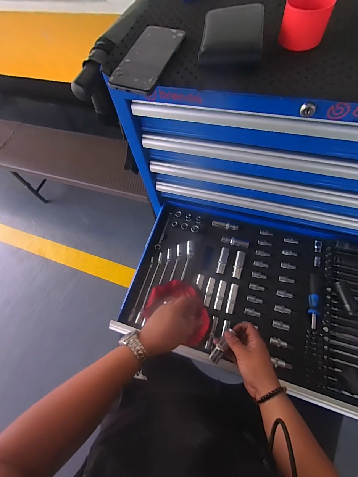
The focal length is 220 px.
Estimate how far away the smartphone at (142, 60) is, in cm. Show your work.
Edge pixels: (165, 27), (127, 90)
Actual span parallel to the image plane ~ 12.1 cm
Apparent span = sqrt((165 - 127)**2 + (90 - 27)**2) = 74 px
Distance from the camera = focal length * actual span / apparent span = 220 * 12.1 / 74 = 36.0 cm
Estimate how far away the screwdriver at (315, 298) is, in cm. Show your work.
Edge pixels: (315, 273), (313, 329)
Actual span parallel to the image plane ~ 14.0 cm
Apparent span = sqrt((315 - 313)**2 + (329 - 273)**2) = 56 px
Distance from the camera = focal length * actual span / apparent span = 220 * 14.0 / 56 = 55.0 cm
